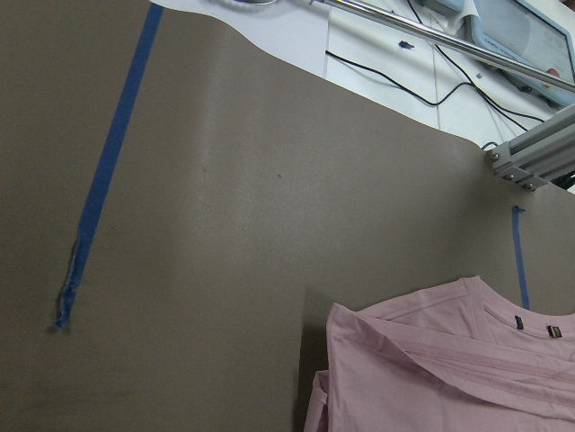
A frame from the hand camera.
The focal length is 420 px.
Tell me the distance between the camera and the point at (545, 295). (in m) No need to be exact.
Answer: 0.43 m.
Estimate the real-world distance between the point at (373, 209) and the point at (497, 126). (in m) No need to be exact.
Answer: 0.46 m.
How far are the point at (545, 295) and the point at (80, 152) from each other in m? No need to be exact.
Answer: 0.45 m.
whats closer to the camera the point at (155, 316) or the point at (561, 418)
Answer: The point at (155, 316).
